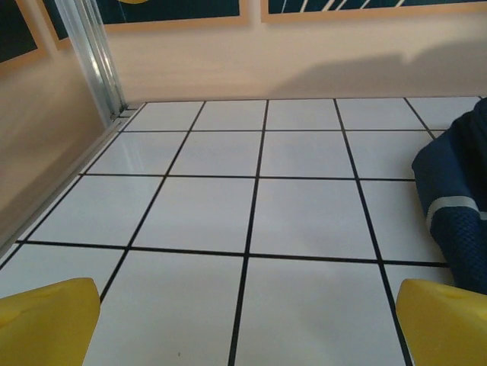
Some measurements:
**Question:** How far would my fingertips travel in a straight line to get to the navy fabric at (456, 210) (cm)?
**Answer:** 17.7 cm

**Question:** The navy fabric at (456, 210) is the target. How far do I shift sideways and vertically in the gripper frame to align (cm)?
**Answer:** 14.1 cm right, then 3.1 cm down

